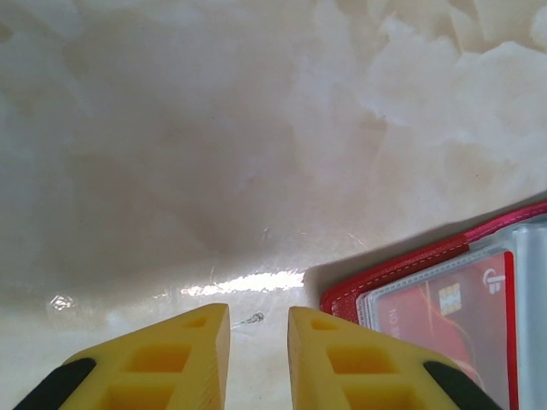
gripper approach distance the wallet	30 mm
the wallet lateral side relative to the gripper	right
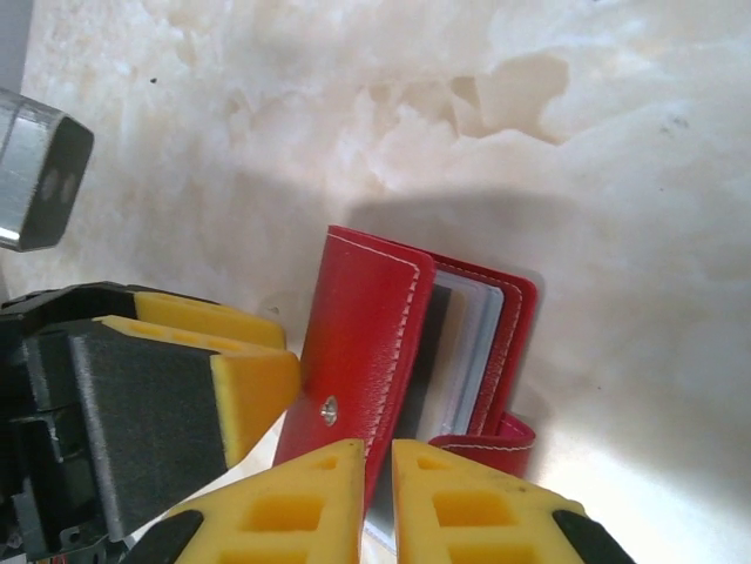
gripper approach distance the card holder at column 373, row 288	48 mm
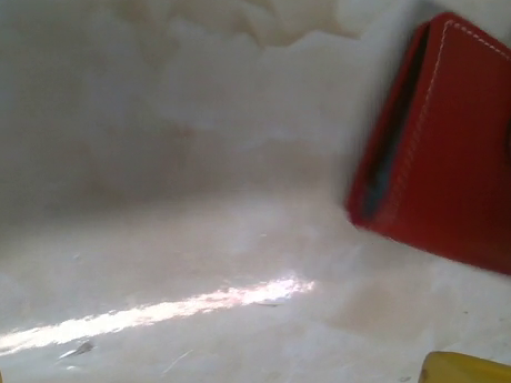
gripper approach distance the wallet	72 mm
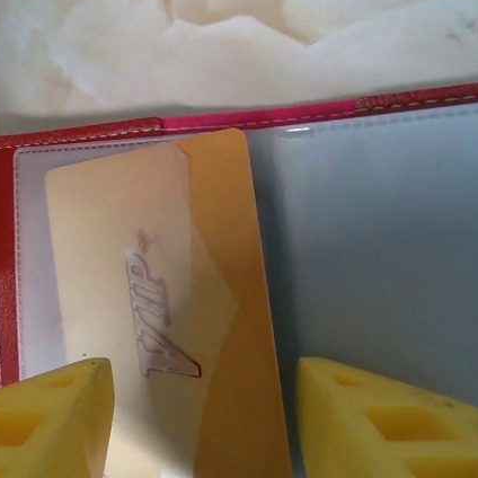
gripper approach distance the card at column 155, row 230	19 mm
